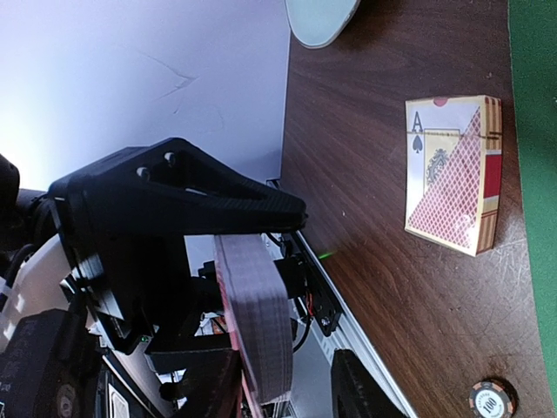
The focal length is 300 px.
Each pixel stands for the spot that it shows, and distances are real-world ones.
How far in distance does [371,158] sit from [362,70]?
8.4 cm

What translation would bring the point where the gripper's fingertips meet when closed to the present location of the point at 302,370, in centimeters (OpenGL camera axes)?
(3.8, -27.3, -43.8)

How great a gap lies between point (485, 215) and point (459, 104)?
0.06 metres

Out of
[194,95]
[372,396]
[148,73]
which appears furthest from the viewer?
[194,95]

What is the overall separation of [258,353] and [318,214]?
0.31 meters

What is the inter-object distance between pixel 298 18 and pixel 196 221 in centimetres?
31.1

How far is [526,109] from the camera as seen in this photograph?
0.370 ft

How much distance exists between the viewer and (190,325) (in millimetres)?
136

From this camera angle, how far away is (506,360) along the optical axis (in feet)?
0.44

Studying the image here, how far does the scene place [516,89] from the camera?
0.378 feet

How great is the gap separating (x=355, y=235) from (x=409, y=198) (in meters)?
0.12

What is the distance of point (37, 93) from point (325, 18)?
18.00 inches

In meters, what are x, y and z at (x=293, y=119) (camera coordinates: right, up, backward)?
(0.016, 0.128, -0.421)

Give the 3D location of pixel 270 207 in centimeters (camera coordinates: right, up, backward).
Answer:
(-0.5, 0.0, -11.6)

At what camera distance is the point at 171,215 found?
0.341 ft

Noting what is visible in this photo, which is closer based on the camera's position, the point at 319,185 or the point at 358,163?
the point at 358,163

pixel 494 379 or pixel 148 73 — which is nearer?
pixel 494 379

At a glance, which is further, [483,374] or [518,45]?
[483,374]

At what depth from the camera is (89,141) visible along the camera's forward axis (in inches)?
16.84

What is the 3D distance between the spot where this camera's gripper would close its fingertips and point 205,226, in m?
0.06

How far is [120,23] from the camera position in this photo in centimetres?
34.2

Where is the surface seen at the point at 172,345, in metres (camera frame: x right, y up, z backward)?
(-0.052, -0.066, -0.124)

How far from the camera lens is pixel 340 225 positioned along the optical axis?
0.34 m

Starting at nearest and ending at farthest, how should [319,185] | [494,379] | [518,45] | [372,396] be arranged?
[372,396] < [518,45] < [494,379] < [319,185]

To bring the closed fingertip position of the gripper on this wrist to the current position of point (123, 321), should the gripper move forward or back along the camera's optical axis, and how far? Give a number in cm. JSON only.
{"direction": "forward", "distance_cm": 2.8}

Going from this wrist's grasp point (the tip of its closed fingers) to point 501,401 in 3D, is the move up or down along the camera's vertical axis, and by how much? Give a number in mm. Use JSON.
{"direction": "down", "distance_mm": 73}

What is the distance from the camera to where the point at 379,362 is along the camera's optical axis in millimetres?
280
